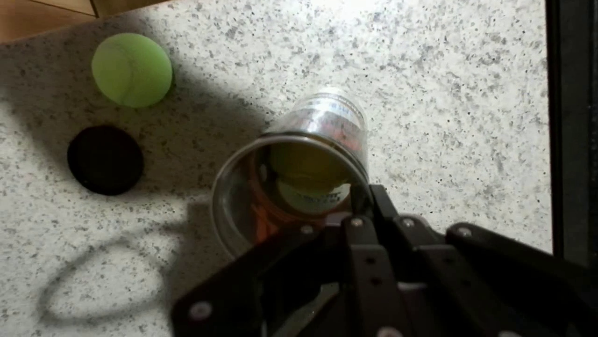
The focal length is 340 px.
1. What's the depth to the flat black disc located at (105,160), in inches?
Approx. 14.6 inches
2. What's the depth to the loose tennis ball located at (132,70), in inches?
Approx. 11.7 inches
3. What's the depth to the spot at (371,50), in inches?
Approx. 14.0 inches
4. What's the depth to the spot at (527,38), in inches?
Approx. 14.0 inches
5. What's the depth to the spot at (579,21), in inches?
Approx. 12.6 inches
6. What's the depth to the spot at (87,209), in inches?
Approx. 15.5 inches
